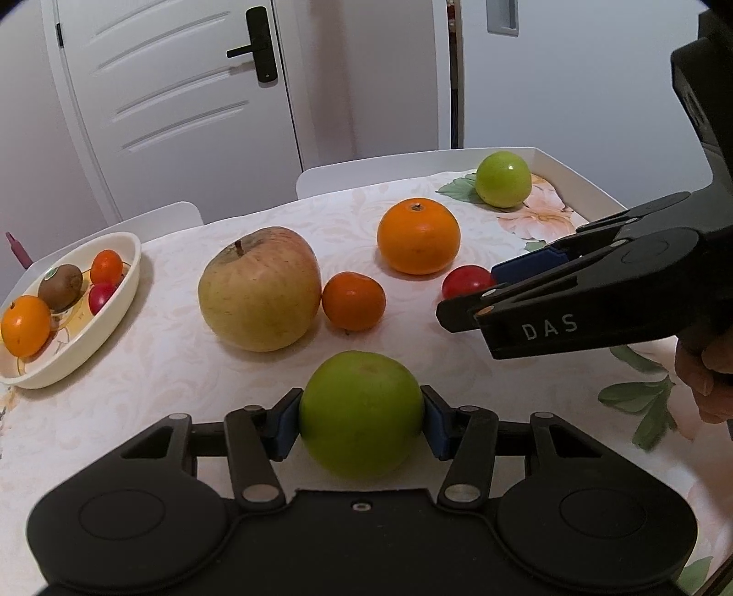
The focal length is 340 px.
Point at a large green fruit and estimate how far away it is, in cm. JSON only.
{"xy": [362, 402], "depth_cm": 11.2}
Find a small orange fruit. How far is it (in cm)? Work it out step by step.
Pixel: (418, 234)
Endpoints: (377, 236), (460, 236)
Apparent span = 460 − 377 = 83 px
Real span ≈ 5.6 cm
Depth = focal length × real span ÷ apparent span = 340 × 5.6 ÷ 83 = 22.9 cm
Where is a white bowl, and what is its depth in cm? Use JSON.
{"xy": [80, 333], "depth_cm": 17.7}
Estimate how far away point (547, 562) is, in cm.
3.8
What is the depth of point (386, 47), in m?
0.437
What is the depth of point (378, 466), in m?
0.116
